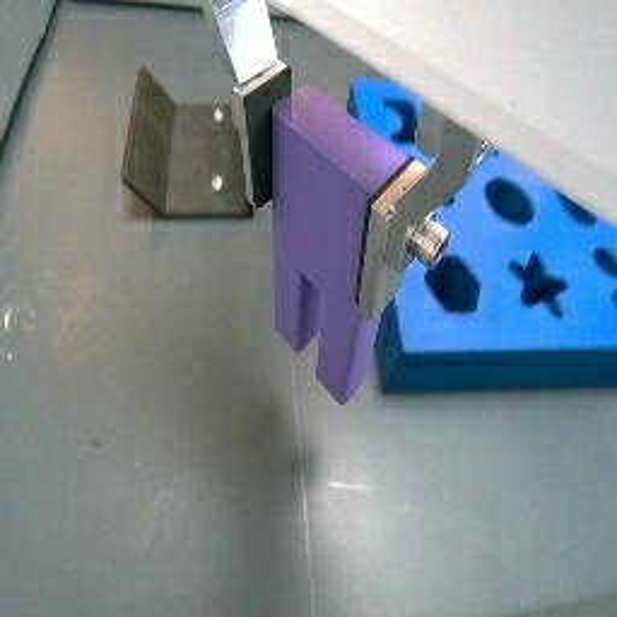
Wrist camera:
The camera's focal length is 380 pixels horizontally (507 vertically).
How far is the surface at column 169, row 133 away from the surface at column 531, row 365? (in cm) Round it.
35

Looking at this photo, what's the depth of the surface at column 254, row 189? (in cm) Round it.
15

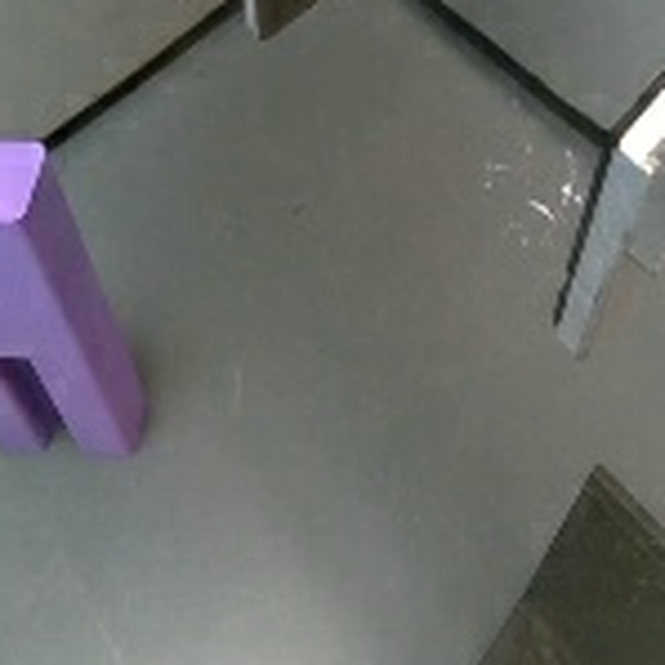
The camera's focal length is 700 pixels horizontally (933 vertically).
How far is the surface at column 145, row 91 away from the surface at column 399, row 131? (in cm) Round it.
12

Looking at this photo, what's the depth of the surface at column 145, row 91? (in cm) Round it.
34

